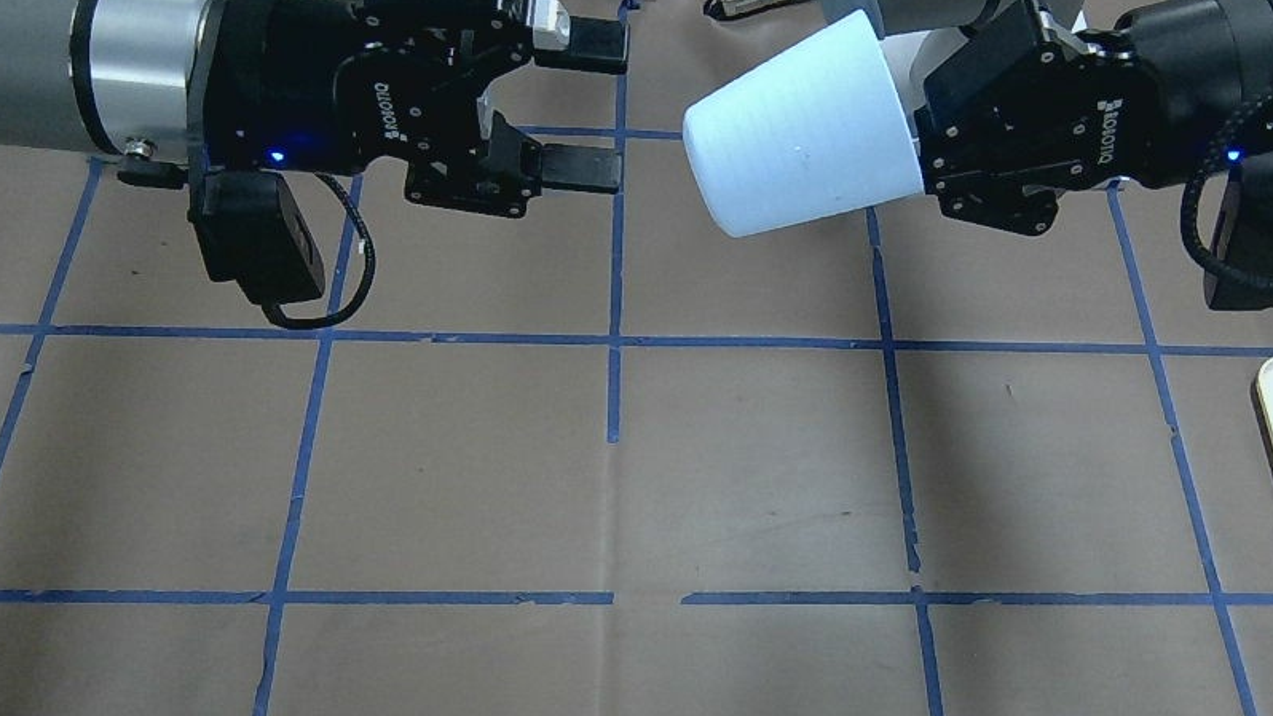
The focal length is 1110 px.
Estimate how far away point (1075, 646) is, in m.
0.855
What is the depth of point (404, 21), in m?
0.427
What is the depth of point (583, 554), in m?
0.868
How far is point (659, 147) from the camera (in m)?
1.087
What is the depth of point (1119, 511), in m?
0.908
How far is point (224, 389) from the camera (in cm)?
92.9
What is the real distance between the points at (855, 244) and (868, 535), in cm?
29.7
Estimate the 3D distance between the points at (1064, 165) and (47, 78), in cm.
42.3
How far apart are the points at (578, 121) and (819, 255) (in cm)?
27.8
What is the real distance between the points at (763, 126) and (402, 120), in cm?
16.5
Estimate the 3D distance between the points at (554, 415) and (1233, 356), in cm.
60.3
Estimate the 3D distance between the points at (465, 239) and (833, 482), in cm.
40.6
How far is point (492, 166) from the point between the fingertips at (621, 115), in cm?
6.7
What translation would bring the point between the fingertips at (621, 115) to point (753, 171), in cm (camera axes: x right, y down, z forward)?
5.7, 3.8, -5.3
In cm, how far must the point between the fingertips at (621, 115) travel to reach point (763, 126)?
8.7
